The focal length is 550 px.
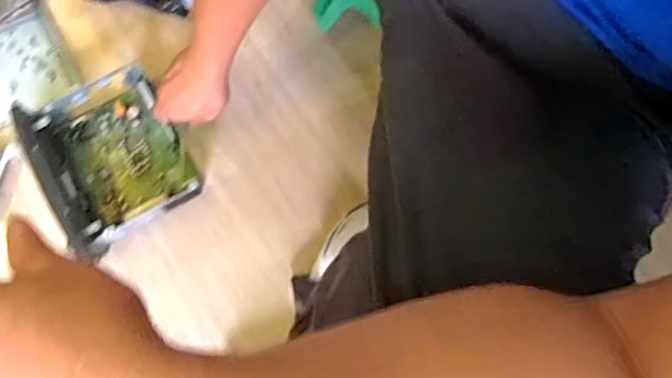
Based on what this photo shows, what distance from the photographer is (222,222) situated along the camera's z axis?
755mm

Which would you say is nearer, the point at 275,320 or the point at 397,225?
the point at 397,225

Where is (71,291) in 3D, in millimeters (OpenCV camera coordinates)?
(-112, 44, 223)

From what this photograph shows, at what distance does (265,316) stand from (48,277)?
0.549 m

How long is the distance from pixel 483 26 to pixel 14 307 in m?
0.376

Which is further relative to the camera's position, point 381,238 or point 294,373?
point 381,238

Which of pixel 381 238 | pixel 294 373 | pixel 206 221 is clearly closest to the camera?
pixel 294 373

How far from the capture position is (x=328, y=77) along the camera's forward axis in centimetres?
80.5

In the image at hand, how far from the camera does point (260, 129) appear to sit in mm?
776

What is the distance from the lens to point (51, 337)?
0.202m

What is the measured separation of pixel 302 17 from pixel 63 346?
703mm

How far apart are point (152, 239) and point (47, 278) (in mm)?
512

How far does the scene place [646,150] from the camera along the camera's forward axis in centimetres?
44.0

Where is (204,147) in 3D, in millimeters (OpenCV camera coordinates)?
(-183, -56, 746)

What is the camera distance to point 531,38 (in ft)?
1.428

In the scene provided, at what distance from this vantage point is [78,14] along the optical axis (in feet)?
2.442

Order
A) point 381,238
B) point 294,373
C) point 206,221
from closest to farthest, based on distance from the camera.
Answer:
point 294,373 → point 381,238 → point 206,221

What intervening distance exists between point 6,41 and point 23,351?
693 millimetres

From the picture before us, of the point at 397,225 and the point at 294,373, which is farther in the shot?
the point at 397,225

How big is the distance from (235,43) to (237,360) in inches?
14.85

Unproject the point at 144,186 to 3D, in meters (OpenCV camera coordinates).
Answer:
(-0.260, -0.002, 0.718)

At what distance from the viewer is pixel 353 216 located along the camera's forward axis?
0.736 m

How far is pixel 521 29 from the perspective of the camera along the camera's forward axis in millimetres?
435
